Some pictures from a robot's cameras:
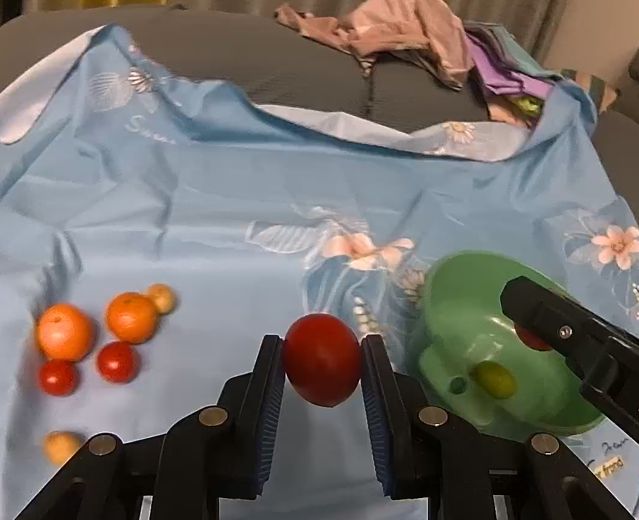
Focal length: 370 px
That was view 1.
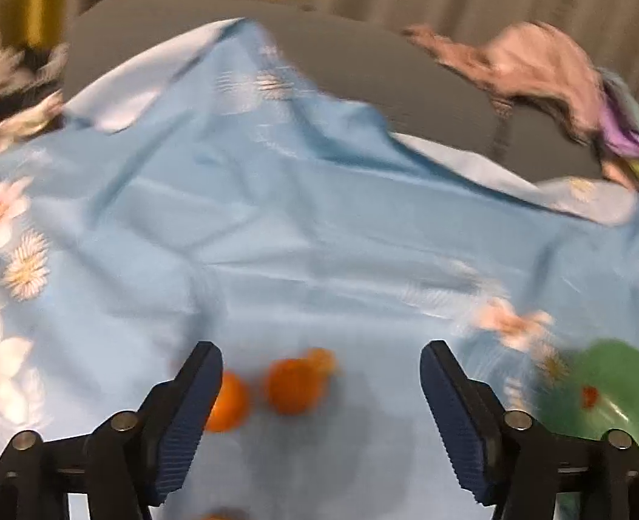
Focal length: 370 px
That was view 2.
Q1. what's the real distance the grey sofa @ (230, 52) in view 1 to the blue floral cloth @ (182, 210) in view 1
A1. 31.9 cm

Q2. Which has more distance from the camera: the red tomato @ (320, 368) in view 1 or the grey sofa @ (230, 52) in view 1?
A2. The grey sofa

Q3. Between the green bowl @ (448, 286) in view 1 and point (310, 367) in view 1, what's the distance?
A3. 26.2 cm

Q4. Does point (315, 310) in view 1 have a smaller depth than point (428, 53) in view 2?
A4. Yes

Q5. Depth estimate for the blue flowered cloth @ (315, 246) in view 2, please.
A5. 36.9 cm

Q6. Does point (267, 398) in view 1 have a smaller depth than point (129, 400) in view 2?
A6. Yes

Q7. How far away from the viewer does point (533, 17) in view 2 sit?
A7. 81.9 cm

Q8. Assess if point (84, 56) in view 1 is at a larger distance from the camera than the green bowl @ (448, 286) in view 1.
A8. Yes

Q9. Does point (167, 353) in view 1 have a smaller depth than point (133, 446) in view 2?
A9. No

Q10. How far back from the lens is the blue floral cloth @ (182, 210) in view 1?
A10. 39.0 cm

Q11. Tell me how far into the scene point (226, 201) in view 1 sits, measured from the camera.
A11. 43.3 cm

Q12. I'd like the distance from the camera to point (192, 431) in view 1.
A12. 7.2 cm

